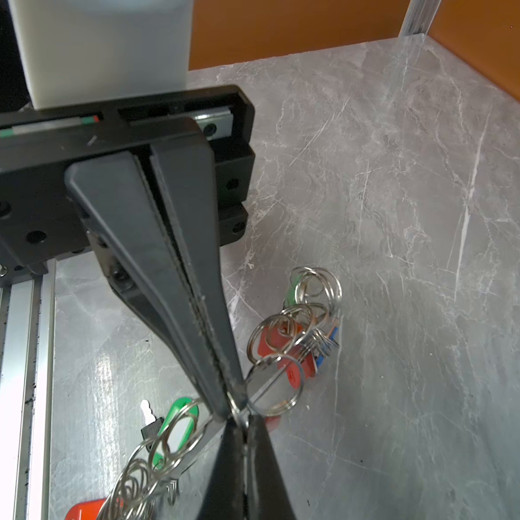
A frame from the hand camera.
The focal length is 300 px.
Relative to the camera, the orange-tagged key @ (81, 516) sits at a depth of 206 millimetres.
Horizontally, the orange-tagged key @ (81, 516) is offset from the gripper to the left.
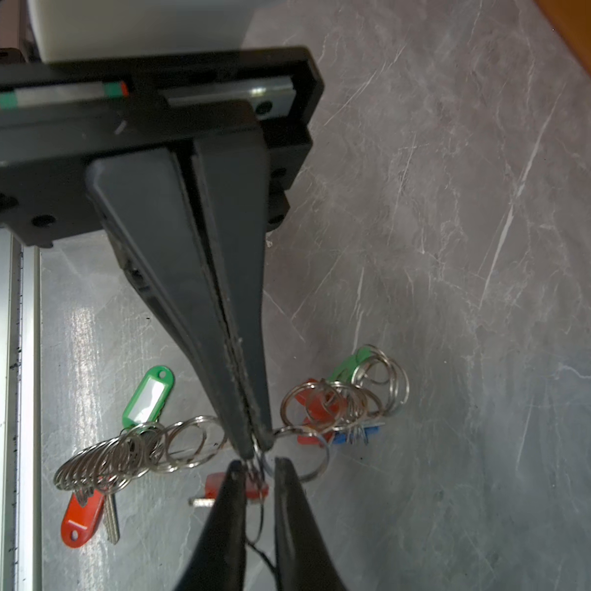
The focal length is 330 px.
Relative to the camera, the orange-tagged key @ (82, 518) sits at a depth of 219 millimetres.
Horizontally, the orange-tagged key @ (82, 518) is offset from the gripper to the left.
